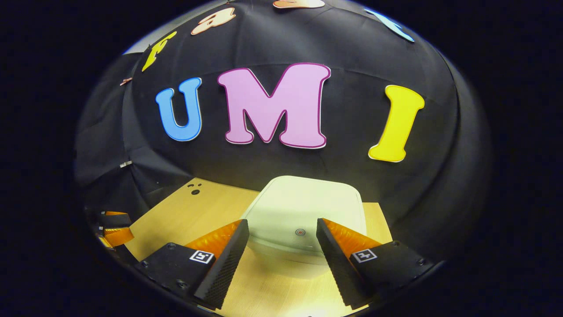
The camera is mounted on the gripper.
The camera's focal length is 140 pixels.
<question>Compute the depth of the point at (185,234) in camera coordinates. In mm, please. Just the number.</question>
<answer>392</answer>
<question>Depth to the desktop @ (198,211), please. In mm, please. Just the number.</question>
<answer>526</answer>
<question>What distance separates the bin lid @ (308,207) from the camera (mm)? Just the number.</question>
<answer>232</answer>
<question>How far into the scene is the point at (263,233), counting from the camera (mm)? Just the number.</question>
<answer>179</answer>
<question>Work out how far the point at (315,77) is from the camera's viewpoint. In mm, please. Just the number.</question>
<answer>303</answer>
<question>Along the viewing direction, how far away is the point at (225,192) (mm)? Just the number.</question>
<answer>680</answer>
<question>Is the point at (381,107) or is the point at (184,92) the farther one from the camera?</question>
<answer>point at (184,92)</answer>
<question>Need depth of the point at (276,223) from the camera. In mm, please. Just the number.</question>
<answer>197</answer>
